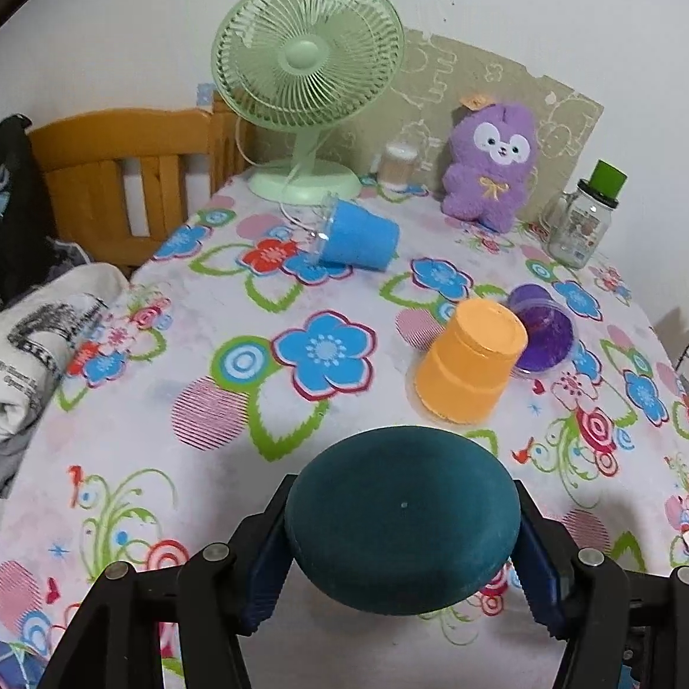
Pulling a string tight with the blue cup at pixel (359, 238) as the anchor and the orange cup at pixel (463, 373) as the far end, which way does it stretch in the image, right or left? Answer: right
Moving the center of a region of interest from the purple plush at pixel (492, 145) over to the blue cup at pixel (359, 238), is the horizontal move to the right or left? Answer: left
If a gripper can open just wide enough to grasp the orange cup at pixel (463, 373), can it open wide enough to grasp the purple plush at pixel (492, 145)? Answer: no
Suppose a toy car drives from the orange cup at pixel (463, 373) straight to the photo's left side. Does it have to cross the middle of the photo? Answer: yes
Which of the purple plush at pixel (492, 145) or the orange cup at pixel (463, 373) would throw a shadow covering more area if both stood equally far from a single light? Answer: the purple plush
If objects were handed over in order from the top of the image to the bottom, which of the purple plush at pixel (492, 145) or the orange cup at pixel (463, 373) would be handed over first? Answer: the purple plush
